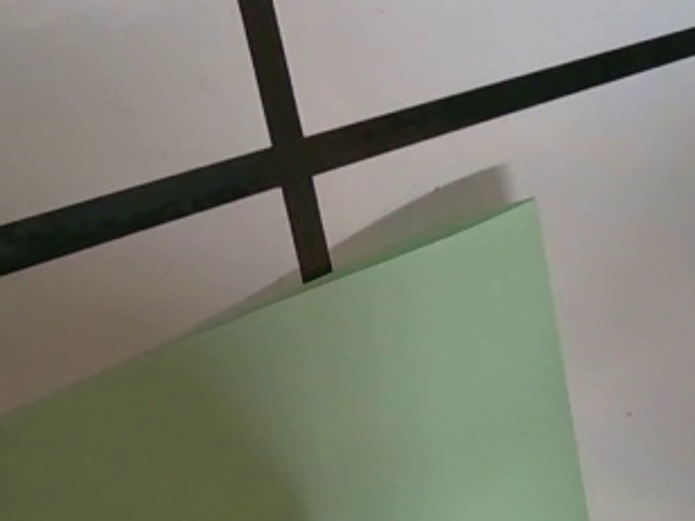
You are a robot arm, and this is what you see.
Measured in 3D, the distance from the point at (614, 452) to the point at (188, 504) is 0.07 meters.
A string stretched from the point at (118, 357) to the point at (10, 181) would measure 0.02 meters.
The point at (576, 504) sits 0.12 meters from the camera.
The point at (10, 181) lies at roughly 0.07 meters from the camera.
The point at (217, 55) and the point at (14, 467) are 0.04 meters apart.
